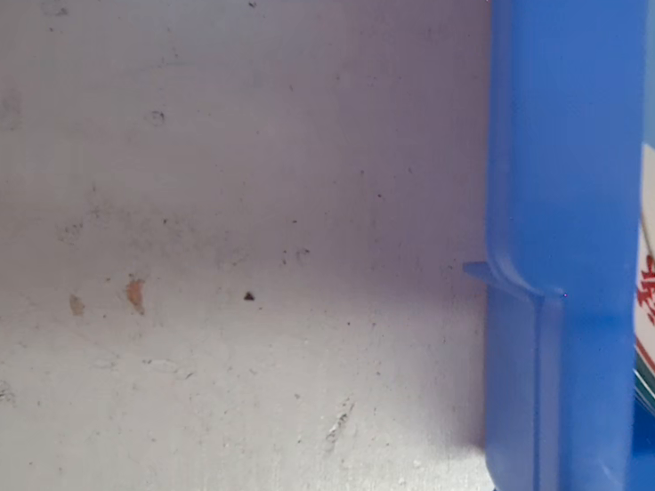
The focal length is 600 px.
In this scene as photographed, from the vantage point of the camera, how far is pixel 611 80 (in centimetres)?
7.5

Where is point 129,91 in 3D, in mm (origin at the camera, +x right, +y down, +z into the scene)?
(-43, -34, 170)

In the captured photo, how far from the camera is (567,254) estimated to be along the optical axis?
7.7 cm

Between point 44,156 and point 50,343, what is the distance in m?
0.041

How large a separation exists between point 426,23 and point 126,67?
73 millimetres

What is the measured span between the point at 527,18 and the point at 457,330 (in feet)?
0.361

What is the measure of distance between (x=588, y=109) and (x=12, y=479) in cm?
15.9

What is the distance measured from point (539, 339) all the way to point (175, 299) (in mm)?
111

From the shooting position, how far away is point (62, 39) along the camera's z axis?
0.169 meters

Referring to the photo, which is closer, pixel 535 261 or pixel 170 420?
pixel 535 261

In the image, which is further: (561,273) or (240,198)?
(240,198)

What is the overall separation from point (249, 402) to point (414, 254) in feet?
0.185

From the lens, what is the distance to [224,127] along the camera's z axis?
0.170 m

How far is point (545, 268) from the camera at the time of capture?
7.7 cm

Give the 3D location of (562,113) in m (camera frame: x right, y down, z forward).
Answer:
(0.031, -0.017, 0.076)

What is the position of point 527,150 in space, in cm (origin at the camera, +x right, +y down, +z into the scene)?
(2.6, -1.2, 7.7)

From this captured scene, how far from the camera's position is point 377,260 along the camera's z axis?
0.172 m

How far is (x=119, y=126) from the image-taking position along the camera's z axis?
0.170 meters

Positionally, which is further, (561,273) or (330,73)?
(330,73)

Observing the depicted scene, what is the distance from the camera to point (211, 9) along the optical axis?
169 mm

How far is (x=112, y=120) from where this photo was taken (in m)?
0.170
